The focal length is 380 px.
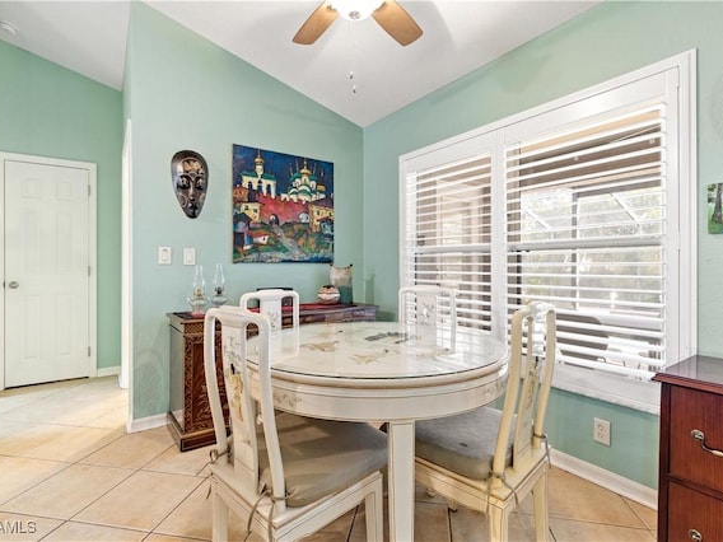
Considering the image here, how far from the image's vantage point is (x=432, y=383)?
1.29 m

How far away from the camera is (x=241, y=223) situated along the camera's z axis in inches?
124

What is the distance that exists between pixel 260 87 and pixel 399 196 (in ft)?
4.98

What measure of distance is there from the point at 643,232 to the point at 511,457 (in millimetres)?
1344

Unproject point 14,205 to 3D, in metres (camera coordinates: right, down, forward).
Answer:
(-3.23, -0.61, 3.50)

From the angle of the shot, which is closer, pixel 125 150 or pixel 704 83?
pixel 704 83

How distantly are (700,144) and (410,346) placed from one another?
1.59m

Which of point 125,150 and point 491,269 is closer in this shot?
point 491,269

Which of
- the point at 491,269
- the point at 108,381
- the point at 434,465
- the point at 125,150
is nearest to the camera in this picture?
the point at 434,465

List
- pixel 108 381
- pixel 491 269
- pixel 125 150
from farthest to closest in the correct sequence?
pixel 108 381
pixel 125 150
pixel 491 269

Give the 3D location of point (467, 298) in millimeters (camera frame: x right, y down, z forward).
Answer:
(801, 207, 2901)

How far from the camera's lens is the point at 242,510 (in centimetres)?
125

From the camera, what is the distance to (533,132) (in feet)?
7.80

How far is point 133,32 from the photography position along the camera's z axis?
105 inches

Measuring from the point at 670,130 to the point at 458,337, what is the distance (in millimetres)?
1397

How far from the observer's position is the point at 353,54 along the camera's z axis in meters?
2.87

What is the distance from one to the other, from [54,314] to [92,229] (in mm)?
910

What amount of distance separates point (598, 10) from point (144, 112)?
2.92 meters

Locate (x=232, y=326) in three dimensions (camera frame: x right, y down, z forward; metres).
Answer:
(-0.41, 0.18, 1.21)

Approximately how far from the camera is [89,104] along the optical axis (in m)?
3.85

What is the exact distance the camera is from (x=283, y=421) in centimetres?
163

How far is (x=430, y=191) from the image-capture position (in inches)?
126

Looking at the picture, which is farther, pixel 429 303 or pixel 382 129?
pixel 382 129
